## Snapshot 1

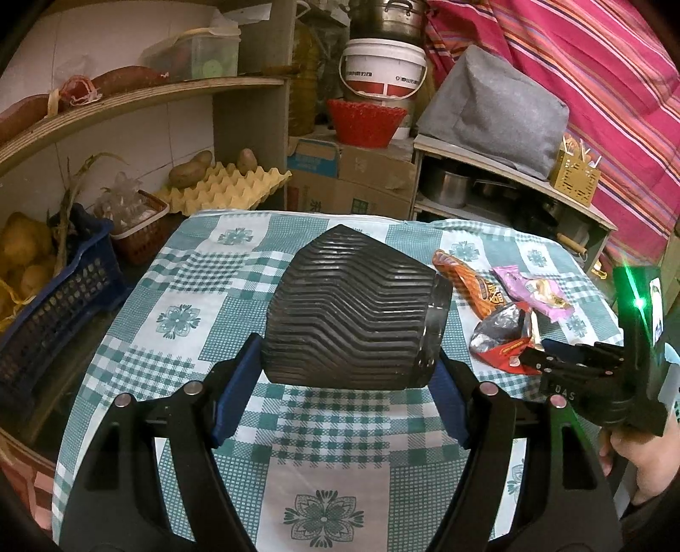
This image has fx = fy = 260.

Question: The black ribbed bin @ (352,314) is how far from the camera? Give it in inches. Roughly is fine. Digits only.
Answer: 4

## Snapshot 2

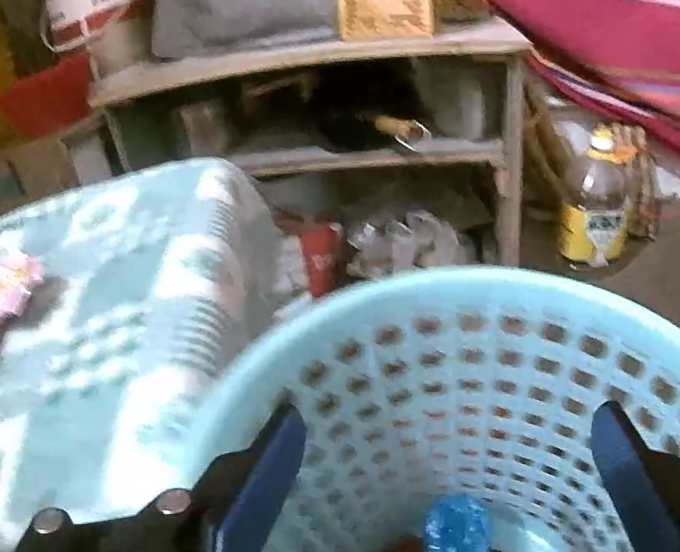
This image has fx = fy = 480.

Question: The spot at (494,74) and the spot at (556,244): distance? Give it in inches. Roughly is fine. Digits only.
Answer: 19

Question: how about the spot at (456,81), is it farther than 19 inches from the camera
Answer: Yes

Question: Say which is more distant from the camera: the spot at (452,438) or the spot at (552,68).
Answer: spot at (552,68)

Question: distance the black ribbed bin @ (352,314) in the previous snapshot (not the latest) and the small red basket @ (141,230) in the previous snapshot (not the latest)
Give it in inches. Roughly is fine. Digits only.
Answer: 17

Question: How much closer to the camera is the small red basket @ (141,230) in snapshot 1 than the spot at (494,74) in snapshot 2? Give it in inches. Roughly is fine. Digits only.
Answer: 14

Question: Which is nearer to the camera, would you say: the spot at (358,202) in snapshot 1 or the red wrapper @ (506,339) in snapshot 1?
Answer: red wrapper @ (506,339) in snapshot 1

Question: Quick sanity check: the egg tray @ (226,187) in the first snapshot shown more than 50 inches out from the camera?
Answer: No

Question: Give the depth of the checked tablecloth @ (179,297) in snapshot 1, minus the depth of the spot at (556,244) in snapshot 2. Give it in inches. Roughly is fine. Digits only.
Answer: -30

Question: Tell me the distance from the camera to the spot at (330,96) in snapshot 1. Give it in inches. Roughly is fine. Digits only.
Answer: 32

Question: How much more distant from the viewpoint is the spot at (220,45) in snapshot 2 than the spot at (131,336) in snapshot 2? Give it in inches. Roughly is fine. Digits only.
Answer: 21

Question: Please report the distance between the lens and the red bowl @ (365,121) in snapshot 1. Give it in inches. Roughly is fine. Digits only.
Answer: 24

